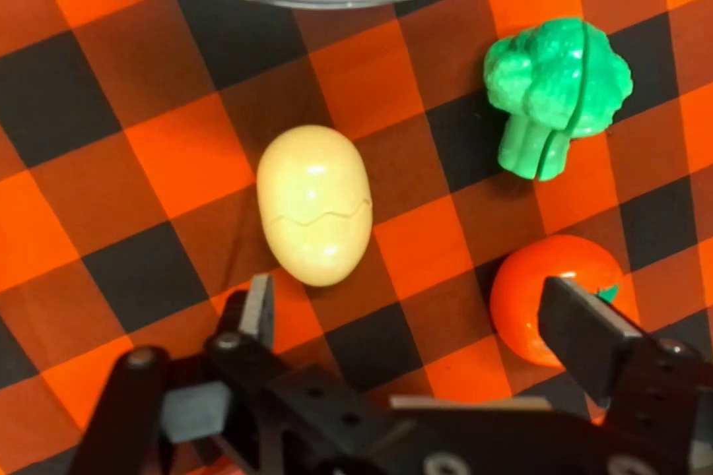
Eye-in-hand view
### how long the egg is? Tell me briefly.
Physically, the egg is about 6.1 centimetres in length.

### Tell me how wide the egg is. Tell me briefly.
The egg has a width of 4.2 centimetres.

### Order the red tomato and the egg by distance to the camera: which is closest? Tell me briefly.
Depth-wise, of the red tomato and the egg, the nearer is the egg.

